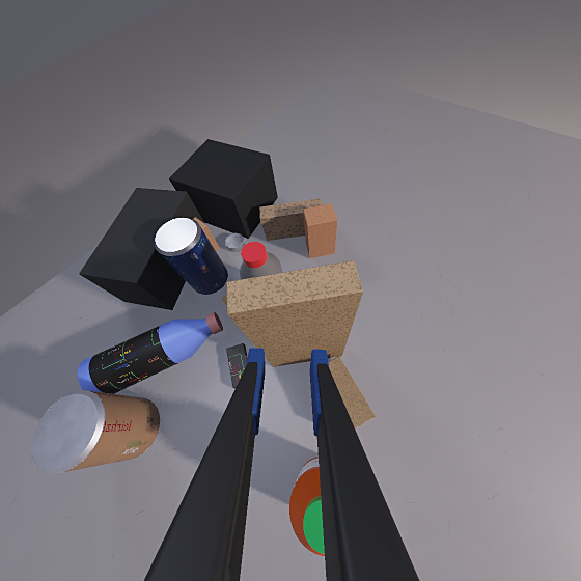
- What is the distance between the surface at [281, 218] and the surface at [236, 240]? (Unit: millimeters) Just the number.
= 106
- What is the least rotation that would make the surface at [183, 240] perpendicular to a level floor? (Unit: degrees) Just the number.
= 90
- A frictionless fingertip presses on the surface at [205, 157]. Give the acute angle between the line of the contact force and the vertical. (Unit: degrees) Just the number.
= 0
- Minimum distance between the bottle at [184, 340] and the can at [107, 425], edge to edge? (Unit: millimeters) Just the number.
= 12
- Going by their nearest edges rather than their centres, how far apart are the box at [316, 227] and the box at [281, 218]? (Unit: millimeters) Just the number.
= 15
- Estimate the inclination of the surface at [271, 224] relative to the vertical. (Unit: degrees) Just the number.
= 0
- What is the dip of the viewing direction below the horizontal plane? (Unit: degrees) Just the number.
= 62
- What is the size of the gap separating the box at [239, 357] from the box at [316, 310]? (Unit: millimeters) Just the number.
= 33
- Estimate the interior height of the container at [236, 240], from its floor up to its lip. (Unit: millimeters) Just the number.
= 10
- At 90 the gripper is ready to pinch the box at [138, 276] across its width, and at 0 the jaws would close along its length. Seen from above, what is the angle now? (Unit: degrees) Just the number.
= 79
